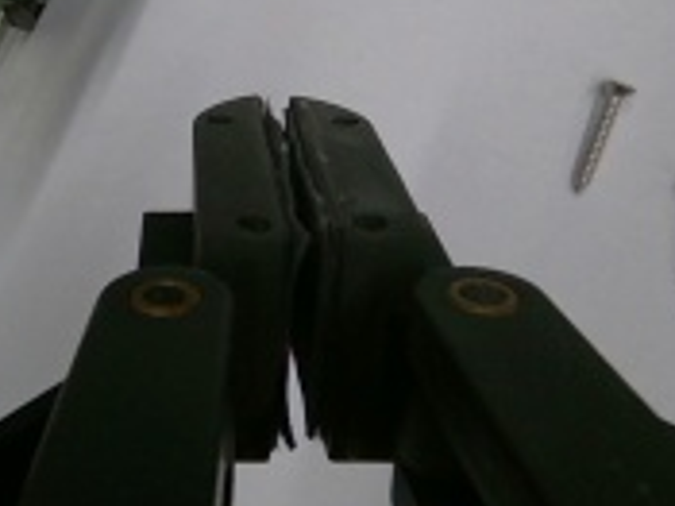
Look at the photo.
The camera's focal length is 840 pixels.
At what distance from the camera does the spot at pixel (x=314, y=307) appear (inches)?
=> 3.4
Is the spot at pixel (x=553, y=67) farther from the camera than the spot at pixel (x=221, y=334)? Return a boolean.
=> true
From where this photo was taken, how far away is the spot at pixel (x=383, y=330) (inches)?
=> 3.4
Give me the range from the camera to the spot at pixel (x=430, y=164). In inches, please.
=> 7.1
